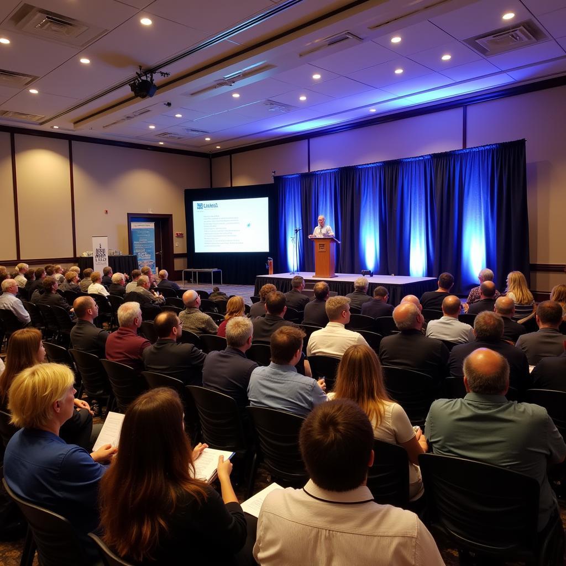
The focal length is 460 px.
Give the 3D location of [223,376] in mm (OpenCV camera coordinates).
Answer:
(-386, 603, 2967)

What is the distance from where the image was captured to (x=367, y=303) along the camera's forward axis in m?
5.67

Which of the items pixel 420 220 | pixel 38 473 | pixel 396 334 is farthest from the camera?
pixel 420 220

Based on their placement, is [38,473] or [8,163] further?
[8,163]

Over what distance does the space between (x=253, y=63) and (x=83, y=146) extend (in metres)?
7.64

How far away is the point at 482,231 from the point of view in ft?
31.8

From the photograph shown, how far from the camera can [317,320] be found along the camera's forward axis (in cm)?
527

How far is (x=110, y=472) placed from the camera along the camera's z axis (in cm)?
138

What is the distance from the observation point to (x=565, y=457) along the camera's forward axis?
195 centimetres

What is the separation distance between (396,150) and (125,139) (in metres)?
7.75

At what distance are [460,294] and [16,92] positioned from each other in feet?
32.8

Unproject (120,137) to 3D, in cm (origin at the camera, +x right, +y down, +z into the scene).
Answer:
(-467, -417, 1323)

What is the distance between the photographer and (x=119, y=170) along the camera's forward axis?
1373 centimetres

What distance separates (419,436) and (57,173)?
1273 centimetres

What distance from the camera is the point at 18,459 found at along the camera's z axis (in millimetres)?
1707

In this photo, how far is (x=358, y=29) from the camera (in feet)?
20.3

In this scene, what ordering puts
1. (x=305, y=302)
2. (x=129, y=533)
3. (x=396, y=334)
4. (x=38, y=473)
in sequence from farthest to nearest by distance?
(x=305, y=302) → (x=396, y=334) → (x=38, y=473) → (x=129, y=533)

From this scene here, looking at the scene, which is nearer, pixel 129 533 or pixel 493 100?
pixel 129 533

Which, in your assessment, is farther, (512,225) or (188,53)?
(512,225)

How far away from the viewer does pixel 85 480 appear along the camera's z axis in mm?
1698

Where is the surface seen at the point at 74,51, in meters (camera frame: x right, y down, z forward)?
(-3.19, -3.55, 7.07)

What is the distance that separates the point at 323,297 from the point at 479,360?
136 inches

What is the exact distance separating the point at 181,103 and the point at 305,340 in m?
6.85
